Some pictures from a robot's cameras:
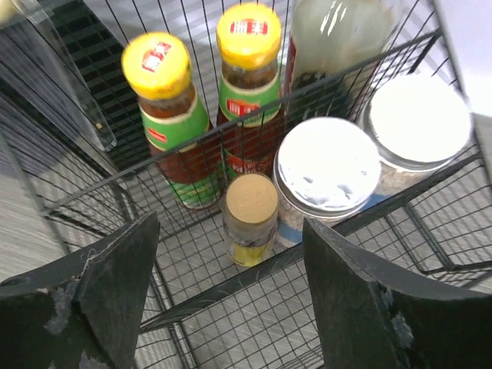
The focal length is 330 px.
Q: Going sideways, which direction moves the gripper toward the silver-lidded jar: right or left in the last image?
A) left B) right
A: B
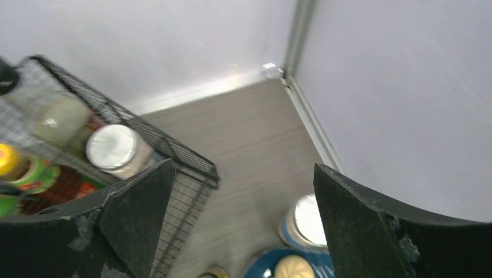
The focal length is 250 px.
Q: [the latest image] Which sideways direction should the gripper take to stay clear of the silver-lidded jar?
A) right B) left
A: A
